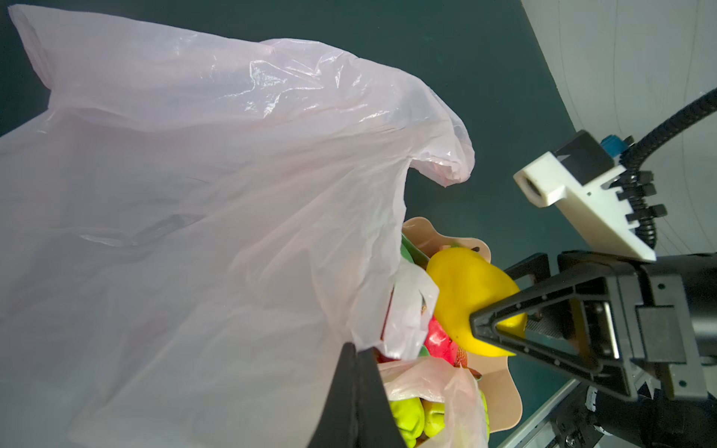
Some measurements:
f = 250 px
the surface at column 525, row 430 camera depth	0.368 metres
larger camera distance the surface at column 114, row 286 or the surface at column 419, row 29	the surface at column 419, row 29
the surface at column 538, row 77 distance to camera	0.527 metres
distance from camera to the surface at column 508, row 208	0.429 metres
more distant of the surface at column 619, row 381 / the surface at column 387, row 19	the surface at column 387, row 19
